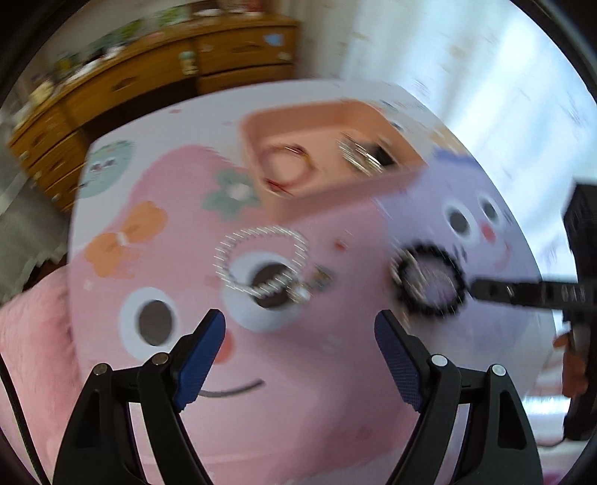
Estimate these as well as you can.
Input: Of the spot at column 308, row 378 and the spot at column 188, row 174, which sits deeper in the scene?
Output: The spot at column 188, row 174
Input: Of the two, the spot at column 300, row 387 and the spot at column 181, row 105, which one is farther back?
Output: The spot at column 181, row 105
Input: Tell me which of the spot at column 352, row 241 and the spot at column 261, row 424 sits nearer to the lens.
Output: The spot at column 261, row 424
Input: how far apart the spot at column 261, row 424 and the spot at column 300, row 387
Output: 4.6 cm
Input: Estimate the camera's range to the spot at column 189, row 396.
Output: 6.7 cm
